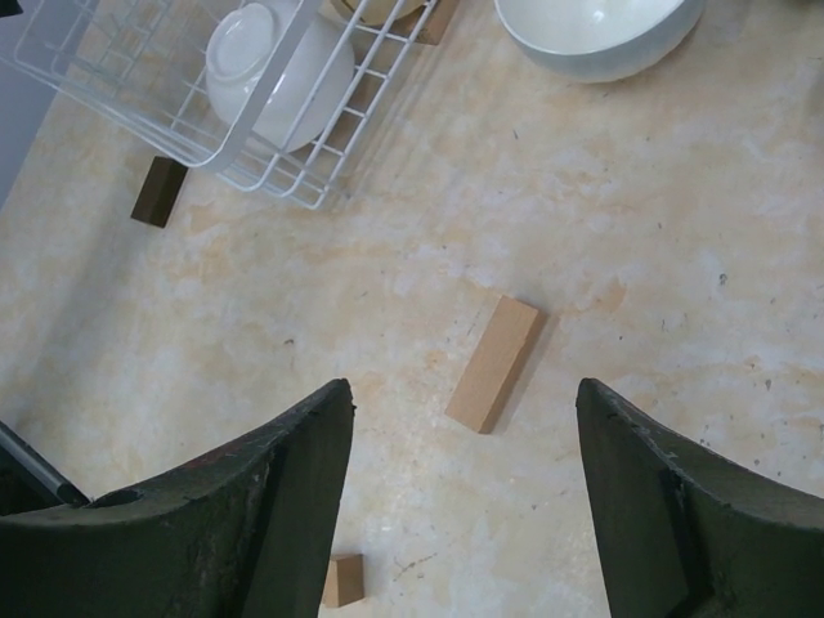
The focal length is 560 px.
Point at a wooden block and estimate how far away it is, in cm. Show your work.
Position in the image: (496, 366)
Opposite edges: (466, 425), (525, 303)
Span in pixels = √((525 - 466)² + (425 - 303)²) = 136 px
Real span ≈ 7.4 cm
Distance from the camera = focal length × real span / span in pixels = 560 × 7.4 / 136 = 30.5 cm
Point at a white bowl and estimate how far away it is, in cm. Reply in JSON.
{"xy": [586, 32], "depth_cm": 31.8}
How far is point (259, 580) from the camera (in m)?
0.083
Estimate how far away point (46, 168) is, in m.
0.590
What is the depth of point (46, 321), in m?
0.521
